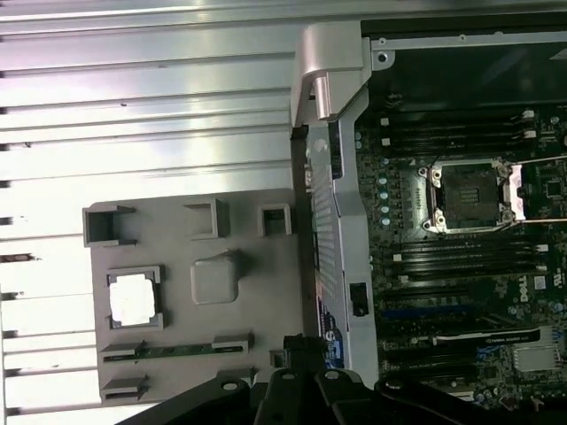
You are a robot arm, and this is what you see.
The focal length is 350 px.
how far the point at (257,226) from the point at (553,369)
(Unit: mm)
339
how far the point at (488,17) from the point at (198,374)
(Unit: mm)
387
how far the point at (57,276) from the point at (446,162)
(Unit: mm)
426
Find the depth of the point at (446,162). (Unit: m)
0.362
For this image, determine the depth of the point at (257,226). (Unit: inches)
14.5
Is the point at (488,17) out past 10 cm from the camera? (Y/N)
Y
